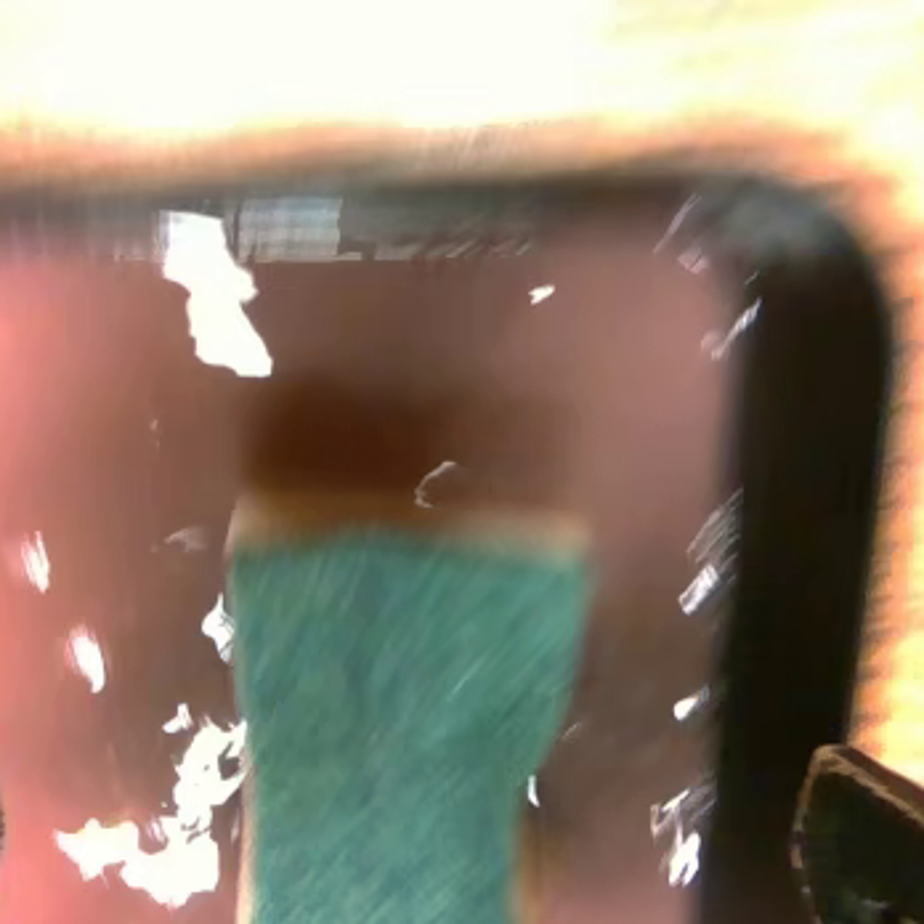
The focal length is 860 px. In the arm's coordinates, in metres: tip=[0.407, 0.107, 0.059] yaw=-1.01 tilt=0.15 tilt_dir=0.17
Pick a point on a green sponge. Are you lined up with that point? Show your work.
Green sponge: at (407, 662)
Spot straight below the gripper: (378, 579)
Gap right in the picture ≈ 0.004 m
Gap up in the picture ≈ -0.016 m
Picture right, in the arm's axes = (cos(yaw), sin(yaw)) = (cos(-1.01), sin(-1.01)) = (0.532, -0.847)
Picture up, in the arm's axes = (-sin(yaw), cos(yaw)) = (0.847, 0.532)
Move = gap right × picture right + gap up × picture up = 0.004 × (0.532, -0.847) + (-0.016) × (0.847, 0.532) = (-0.011, -0.012) m
Goal = tip + move = (0.407, 0.107) + (-0.011, -0.012) = (0.396, 0.095) m
Distance to move = √((-0.011)² + (-0.012)²) = 0.016 m
Lined up (within 0.02 m)? 0.016 < 0.02, so yes
